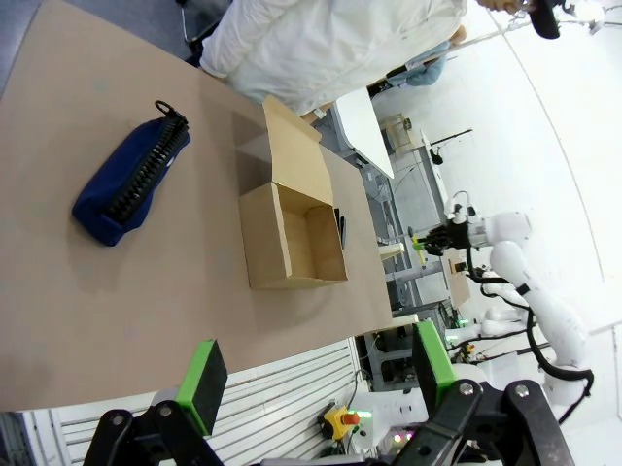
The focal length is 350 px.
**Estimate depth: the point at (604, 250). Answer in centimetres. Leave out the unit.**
310

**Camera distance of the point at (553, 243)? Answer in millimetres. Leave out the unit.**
3490

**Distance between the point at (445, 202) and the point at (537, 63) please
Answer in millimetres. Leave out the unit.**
2592

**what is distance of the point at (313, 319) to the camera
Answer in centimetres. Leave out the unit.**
79

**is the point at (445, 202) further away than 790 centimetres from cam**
nope

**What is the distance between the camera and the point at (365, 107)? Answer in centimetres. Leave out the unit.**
175

